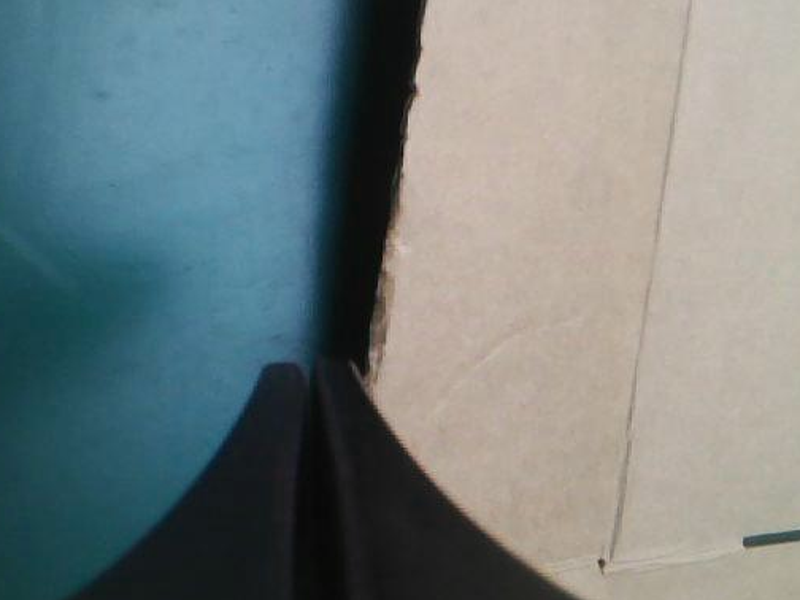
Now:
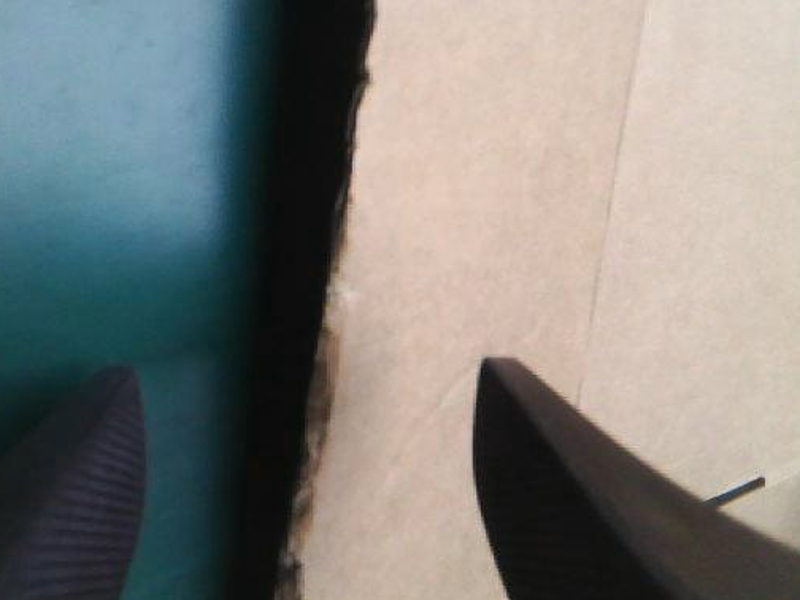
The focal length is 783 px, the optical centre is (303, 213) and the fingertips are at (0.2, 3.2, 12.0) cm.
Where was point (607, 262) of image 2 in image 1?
[658, 277]
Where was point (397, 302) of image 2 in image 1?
[443, 262]
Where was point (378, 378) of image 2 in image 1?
[428, 320]
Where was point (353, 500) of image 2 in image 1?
[406, 415]
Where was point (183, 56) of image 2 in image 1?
[292, 78]
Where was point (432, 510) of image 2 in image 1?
[480, 448]
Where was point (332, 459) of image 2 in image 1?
[389, 374]
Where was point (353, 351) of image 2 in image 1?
[405, 293]
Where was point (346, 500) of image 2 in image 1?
[401, 413]
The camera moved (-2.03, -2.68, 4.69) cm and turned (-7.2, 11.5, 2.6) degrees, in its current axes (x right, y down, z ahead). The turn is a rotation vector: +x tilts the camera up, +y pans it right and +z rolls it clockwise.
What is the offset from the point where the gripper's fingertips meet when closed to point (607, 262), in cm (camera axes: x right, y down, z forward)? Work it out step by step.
Match in image 1: (658, 277)
Lens distortion: small
Without the rotation = (658, 277) rotated by (7.2, -11.5, -2.6) degrees = (482, 166)
Disparity in x = 482 - 607 = -125 px
Pixels from centre = 482 - 303 = 179 px
Depth = (focal length * move right - pixels from centre * move ahead) / disparity = (783 * (-2.03) - 179 * 4.69) / (-125) = (-1589.49 - 839.51) / (-125) = -2429 / (-125) = 19.4 cm
Right of the camera = (x - centre x) * depth / focal length = (607 - 303) * 19.4 / 783 = 7.5 cm
Down from the camera = (y - centre y) * depth / focal length = (262 - 213) * 19.4 / 783 = 1.2 cm
From the fingertips = (right, down, depth) - fingertips = (7.5, 1.2, 19.4) - (0.2, 3.2, 12.0) = (7.3, -2.0, 7.4) cm
Would closing now pinch that exact spot? no
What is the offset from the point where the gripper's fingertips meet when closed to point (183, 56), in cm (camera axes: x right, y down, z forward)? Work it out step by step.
Match in image 1: (292, 78)
Lens distortion: small
Without the rotation = (292, 78) rotated by (7.2, -11.5, -2.6) degrees = (120, -27)
Disparity in y = -27 - 56 = -83 px
Pixels from centre = -27 - 213 = -240 px
Depth = (focal length * move down - pixels from centre * move ahead) / disparity = (783 * (-2.68) - (-240) * 4.69) / (-83) = (-2098.44 - (-1125.6)) / (-83) = -972.84 / (-83) = 11.7 cm
Right of the camera = (x - centre x) * depth / focal length = (183 - 303) * 11.7 / 783 = -1.8 cm
Down from the camera = (y - centre y) * depth / focal length = (56 - 213) * 11.7 / 783 = -2.3 cm
From the fingertips = (right, down, depth) - fingertips = (-1.8, -2.3, 11.7) - (0.2, 3.2, 12.0) = (-2.0, -5.5, -0.3) cm
Would closing now pinch that exact spot? no
